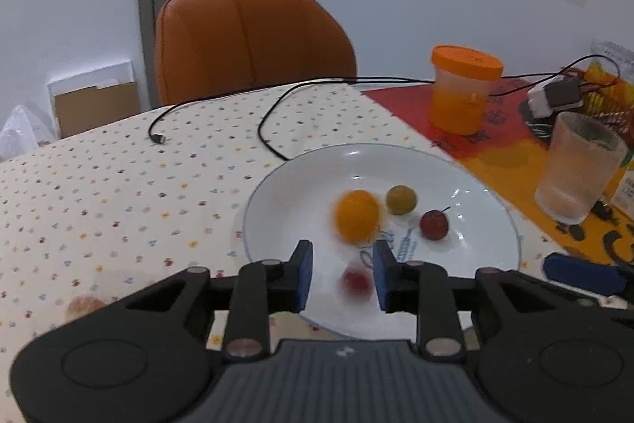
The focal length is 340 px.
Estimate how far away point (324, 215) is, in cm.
28.6
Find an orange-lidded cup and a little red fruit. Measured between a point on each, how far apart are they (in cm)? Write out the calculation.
Orange-lidded cup: pixel (463, 71), depth ≈ 40.0 cm
Little red fruit: pixel (435, 224), depth ≈ 26.8 cm
Gap in the image plane ≈ 18.3 cm
Depth gap = 40.0 − 26.8 = 13.2 cm
Straight-line distance = √(gap in the image plane² + depth gap²) = √(18.3² + 13.2²) = 22.6 cm
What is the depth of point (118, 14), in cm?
116.3
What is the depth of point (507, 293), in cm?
8.5
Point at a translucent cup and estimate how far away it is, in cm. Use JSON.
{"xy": [587, 152], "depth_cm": 25.9}
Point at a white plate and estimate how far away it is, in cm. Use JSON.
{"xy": [291, 205], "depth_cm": 27.4}
